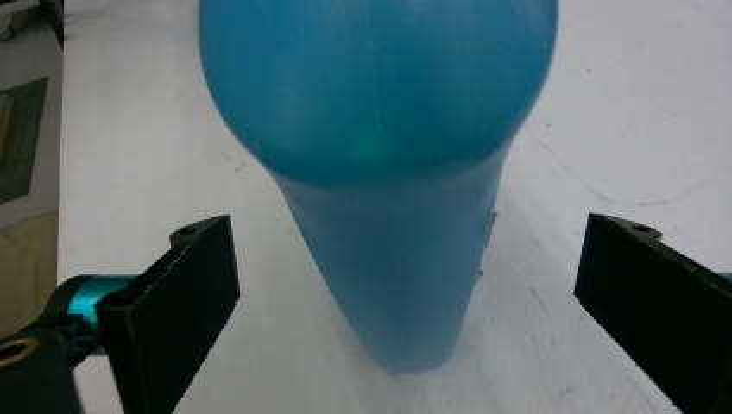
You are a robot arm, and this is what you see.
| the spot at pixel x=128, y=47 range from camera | 34 cm |
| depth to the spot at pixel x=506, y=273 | 19 cm |
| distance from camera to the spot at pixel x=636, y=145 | 22 cm |
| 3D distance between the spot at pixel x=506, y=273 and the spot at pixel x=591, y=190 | 7 cm |
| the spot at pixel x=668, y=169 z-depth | 21 cm |
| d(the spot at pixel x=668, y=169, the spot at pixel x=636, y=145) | 2 cm |
